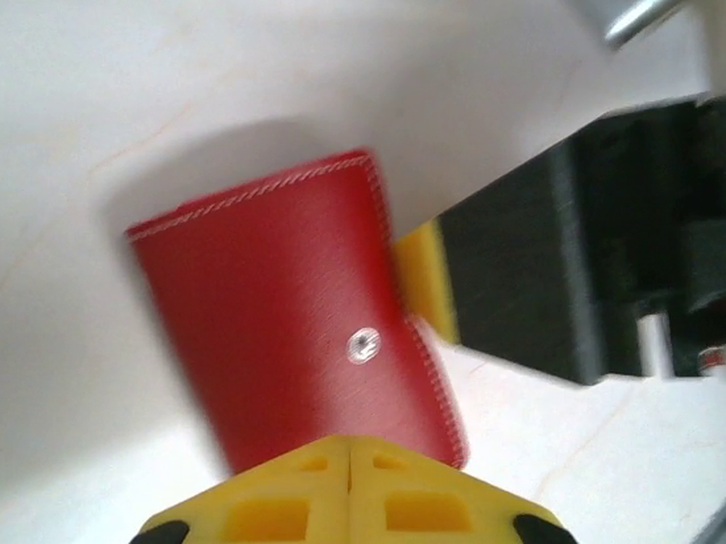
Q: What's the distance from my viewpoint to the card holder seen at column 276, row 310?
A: The depth is 13.6 cm.
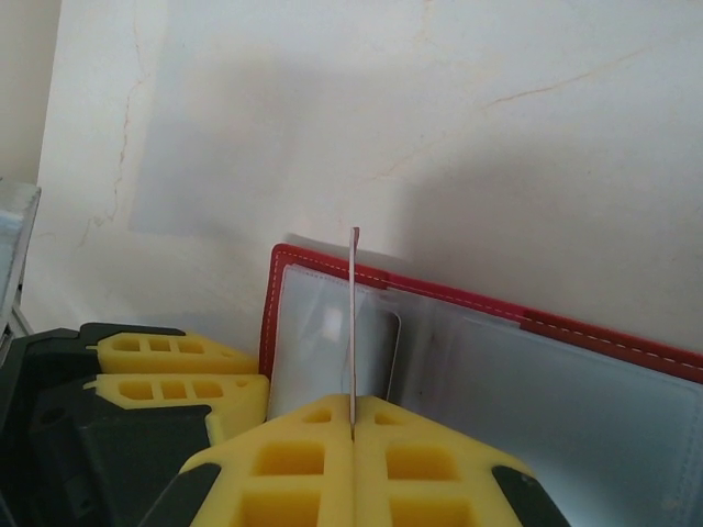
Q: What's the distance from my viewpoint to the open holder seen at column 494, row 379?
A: The depth is 11.7 cm.
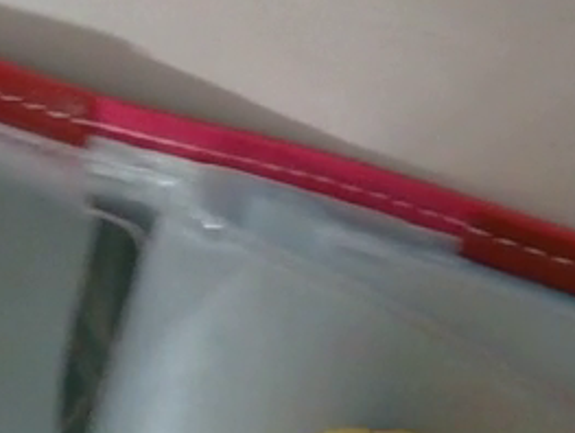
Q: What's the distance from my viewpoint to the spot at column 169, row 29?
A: The depth is 9.6 cm.
